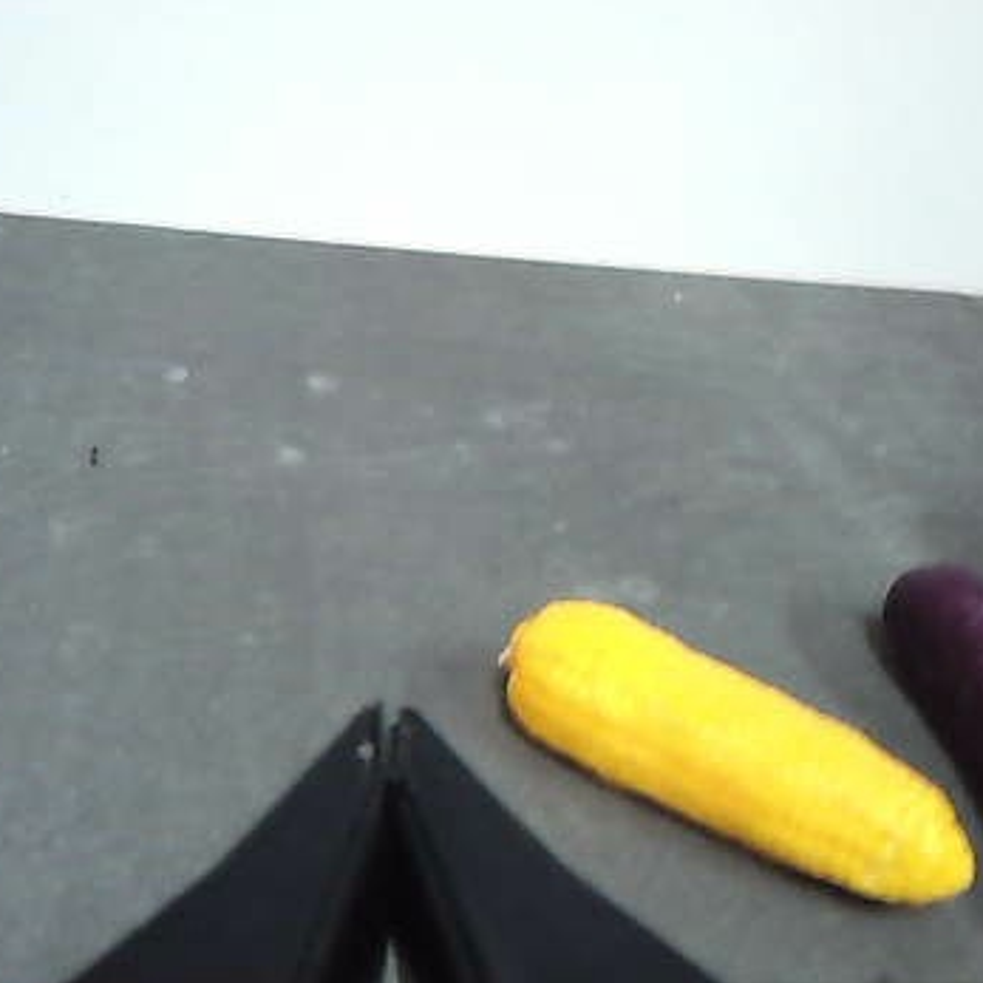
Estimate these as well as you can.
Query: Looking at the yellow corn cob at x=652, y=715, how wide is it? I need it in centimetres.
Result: 4.3
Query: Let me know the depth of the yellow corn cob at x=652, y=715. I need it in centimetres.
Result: 35.1
